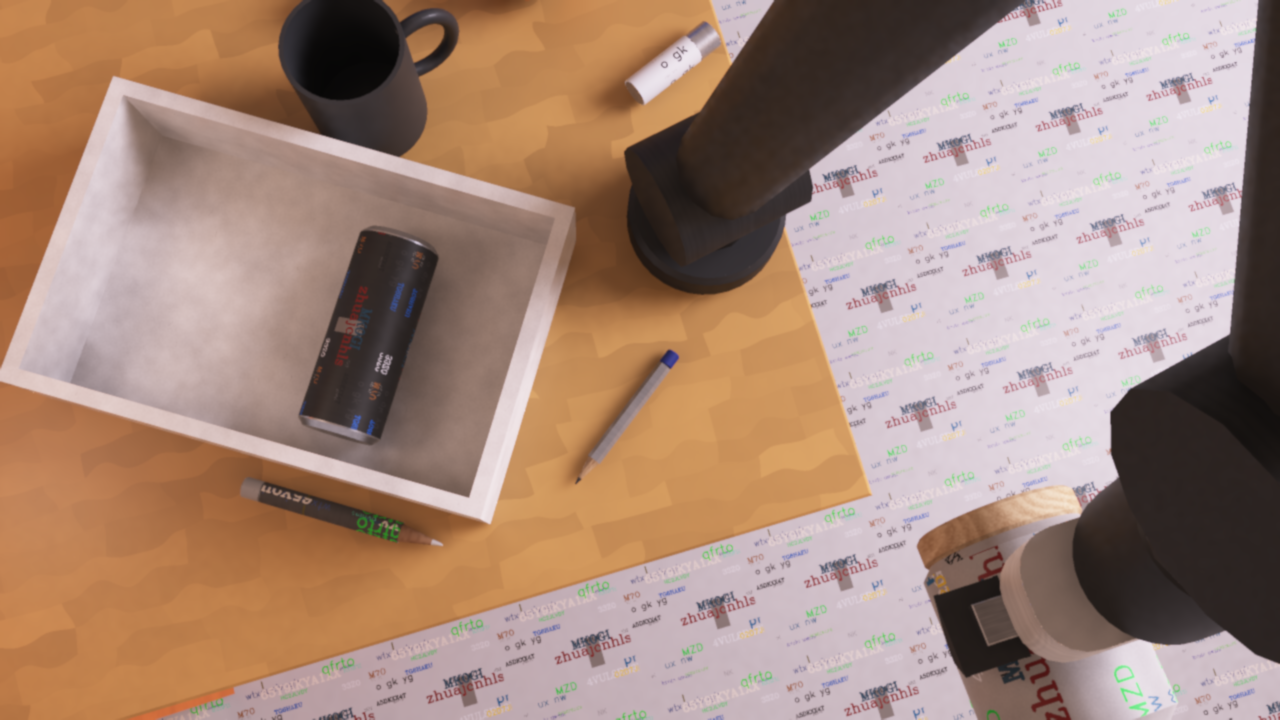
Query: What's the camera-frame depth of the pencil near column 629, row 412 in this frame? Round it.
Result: 81 centimetres
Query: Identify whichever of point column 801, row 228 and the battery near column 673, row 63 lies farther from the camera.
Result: point column 801, row 228
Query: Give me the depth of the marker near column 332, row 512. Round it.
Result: 79 centimetres
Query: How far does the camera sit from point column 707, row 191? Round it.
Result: 67 centimetres
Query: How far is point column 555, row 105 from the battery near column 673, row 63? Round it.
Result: 9 centimetres
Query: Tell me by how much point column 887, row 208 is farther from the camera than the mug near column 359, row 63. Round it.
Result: 95 centimetres
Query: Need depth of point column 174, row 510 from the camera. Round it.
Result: 80 centimetres
